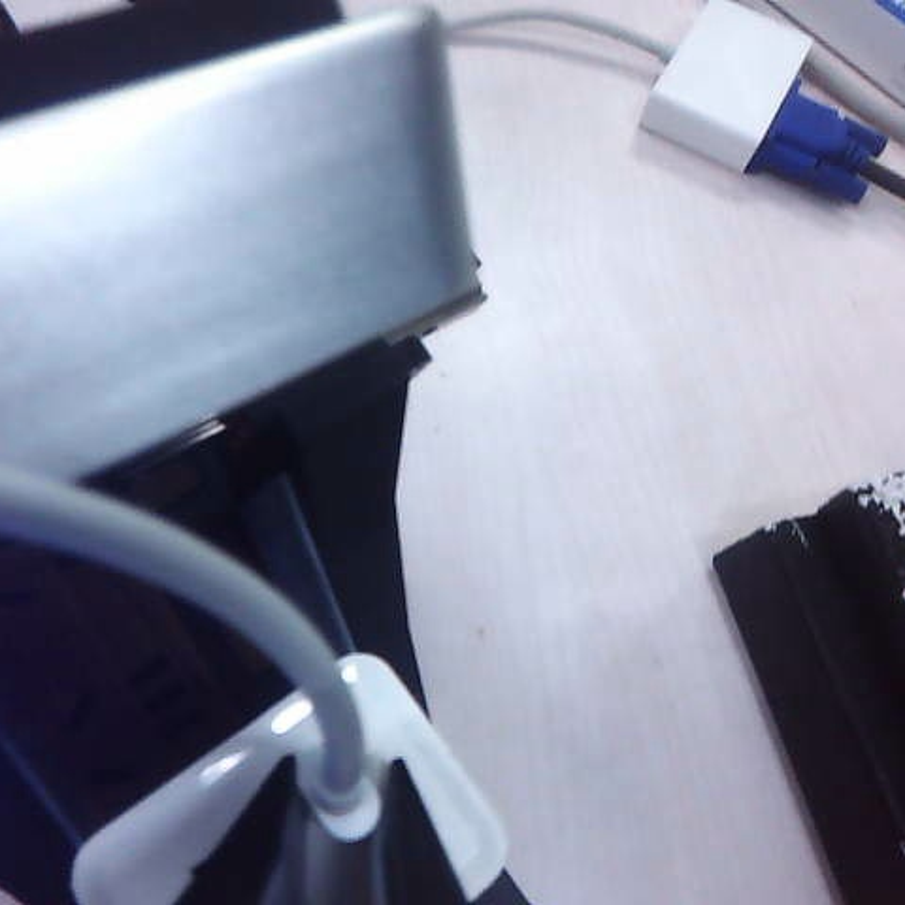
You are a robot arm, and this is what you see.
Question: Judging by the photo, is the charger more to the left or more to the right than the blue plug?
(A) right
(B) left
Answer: B

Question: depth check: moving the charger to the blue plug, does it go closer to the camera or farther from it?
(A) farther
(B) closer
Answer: A

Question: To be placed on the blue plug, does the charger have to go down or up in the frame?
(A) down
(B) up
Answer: B

